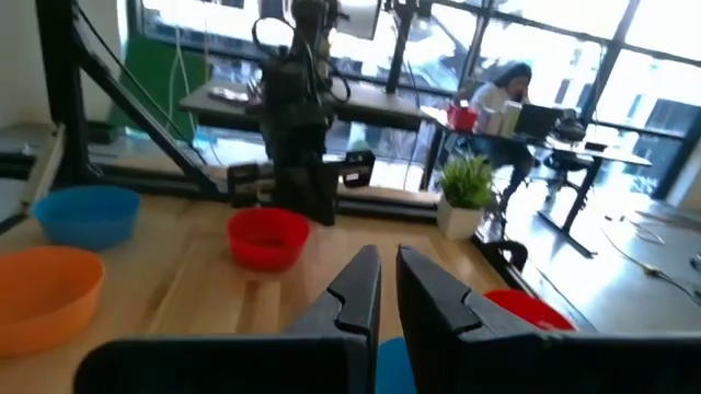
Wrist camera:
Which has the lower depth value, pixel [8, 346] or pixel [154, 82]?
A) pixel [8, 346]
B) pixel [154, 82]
A)
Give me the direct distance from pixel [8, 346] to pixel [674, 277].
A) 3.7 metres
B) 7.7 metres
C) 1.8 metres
A)
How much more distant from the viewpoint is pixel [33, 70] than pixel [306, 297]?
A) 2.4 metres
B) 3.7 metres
A)
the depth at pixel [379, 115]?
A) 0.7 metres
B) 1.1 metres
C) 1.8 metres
B)
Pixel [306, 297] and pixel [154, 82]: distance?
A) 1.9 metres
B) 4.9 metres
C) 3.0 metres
C)
